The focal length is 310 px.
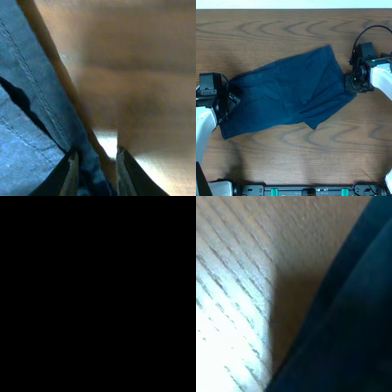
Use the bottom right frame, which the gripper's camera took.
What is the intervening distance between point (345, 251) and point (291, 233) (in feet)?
0.085

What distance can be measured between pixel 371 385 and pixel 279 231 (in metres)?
0.086

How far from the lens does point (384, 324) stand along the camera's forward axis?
0.141 metres

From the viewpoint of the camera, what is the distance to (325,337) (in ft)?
0.472

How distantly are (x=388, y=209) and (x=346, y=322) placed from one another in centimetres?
5.5

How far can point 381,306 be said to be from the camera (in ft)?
0.458

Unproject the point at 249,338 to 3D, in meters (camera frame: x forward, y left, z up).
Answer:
(0.147, 0.020, -0.021)

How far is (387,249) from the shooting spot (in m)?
0.136

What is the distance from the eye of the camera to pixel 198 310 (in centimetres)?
14.7

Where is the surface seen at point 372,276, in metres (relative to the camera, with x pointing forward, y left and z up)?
(0.138, -0.037, 0.008)

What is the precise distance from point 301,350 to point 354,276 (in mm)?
43

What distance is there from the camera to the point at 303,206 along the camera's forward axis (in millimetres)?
137

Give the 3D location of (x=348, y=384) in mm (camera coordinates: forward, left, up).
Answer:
(146, -27, -44)

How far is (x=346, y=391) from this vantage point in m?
0.147

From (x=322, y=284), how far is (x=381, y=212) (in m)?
0.042

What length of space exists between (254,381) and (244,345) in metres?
0.018

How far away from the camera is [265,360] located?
14.8 cm

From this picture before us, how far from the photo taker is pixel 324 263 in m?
0.139
